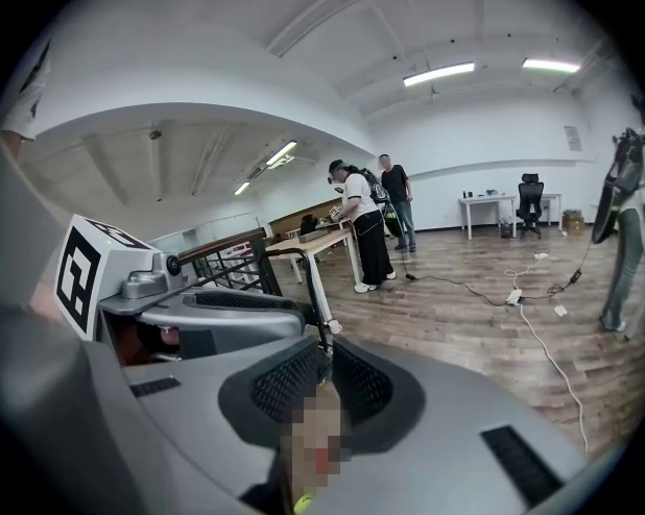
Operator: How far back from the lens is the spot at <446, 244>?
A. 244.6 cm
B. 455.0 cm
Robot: A
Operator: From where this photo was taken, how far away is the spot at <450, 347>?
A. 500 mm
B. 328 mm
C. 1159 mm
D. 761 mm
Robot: D
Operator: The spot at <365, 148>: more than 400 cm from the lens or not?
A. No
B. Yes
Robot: A
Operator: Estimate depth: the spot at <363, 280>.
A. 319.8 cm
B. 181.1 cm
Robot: B
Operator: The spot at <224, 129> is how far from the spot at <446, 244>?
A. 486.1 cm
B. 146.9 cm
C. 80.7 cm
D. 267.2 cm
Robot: A
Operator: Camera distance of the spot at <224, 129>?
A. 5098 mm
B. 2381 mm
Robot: B
